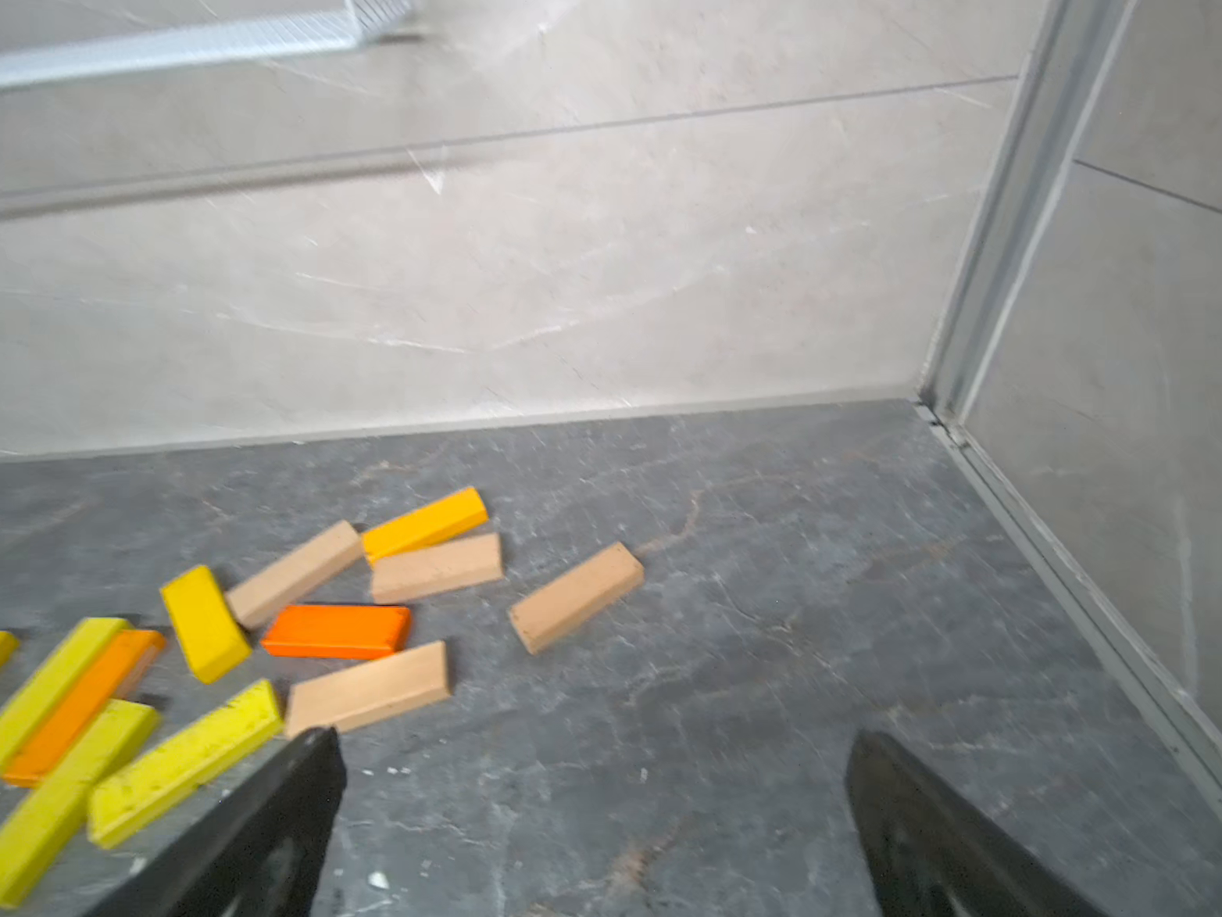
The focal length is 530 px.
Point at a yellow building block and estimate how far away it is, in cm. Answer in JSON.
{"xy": [1, 875], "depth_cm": 25.7}
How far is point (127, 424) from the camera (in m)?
0.554
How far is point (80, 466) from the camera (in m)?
0.527
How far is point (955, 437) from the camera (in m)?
0.477
